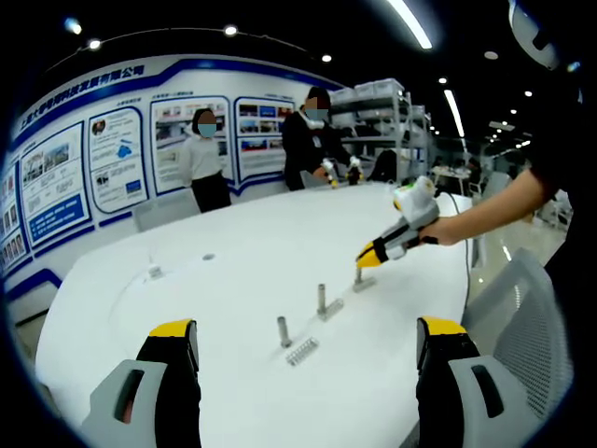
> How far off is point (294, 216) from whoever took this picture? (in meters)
About 0.862 meters.
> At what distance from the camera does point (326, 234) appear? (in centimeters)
It's about 64.0 centimeters away.
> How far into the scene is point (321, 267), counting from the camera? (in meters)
Estimated at 0.461 meters.
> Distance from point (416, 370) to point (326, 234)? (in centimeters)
roughly 49.4 centimeters
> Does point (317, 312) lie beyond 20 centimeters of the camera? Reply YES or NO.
YES
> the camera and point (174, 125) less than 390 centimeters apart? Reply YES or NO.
YES
